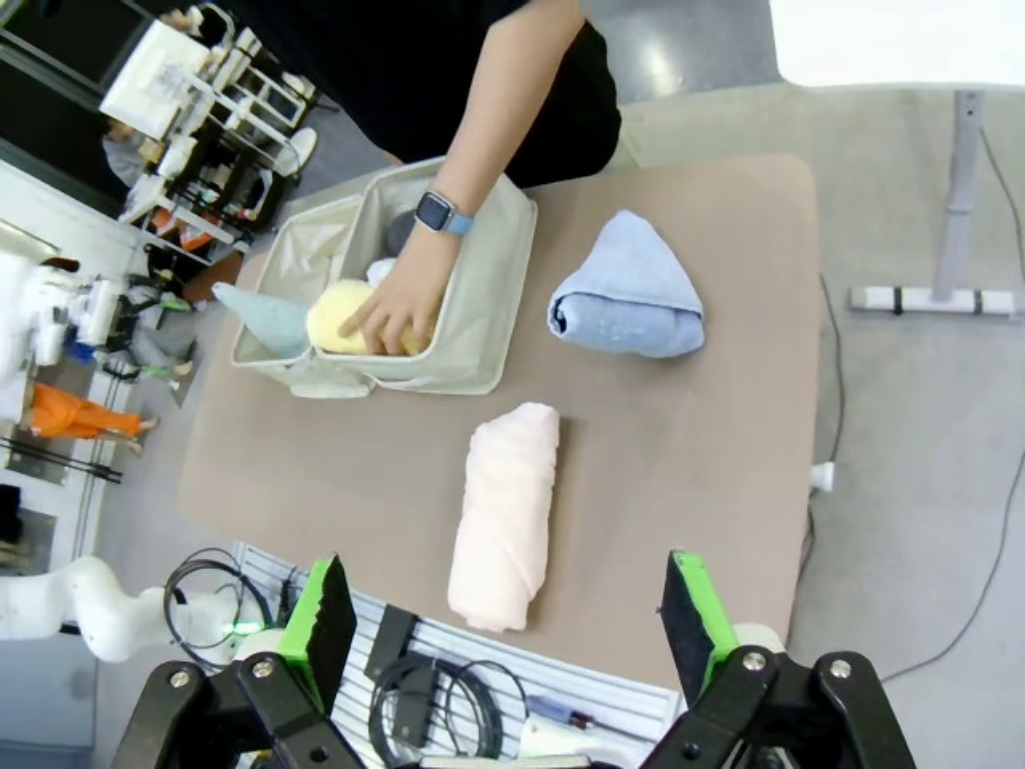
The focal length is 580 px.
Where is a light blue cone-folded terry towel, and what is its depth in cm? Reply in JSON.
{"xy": [631, 300], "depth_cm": 51.1}
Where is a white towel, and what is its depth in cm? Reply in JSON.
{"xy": [500, 561], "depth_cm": 57.0}
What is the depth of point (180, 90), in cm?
286.7
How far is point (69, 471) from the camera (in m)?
3.593
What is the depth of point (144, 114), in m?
2.725
